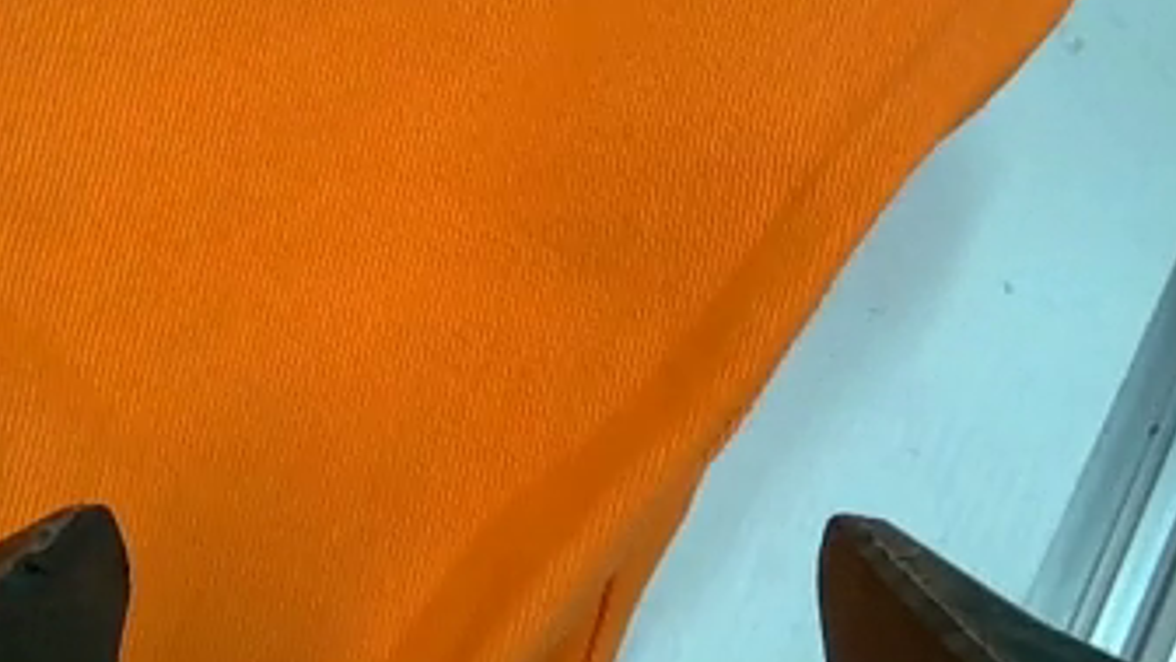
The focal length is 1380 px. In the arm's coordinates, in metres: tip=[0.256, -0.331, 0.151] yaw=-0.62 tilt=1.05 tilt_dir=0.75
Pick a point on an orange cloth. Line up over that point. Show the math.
Orange cloth: at (64, 19)
Where the gripper would land: (314, 555)
Gap right in the image ~ -0.044 m
Gap up in the image ~ 0.086 m
Image right, in the arm's axes = (cos(yaw), sin(yaw)) = (cos(-0.62), sin(-0.62)) = (0.814, -0.581)
Image up, in the arm's axes = (-sin(yaw), cos(yaw)) = (0.581, 0.814)
Move = gap right * image right + gap up * image up = -0.044 * (0.814, -0.581) + 0.086 * (0.581, 0.814) = (0.014, 0.096) m
Target = tip + move = (0.256, -0.331) + (0.014, 0.096) = (0.270, -0.235) m
Length of the move = sqrt(0.014**2 + 0.096**2) = 0.097 m
Lined up before the move (within 0.02 m)? 0.097 >= 0.02, so no
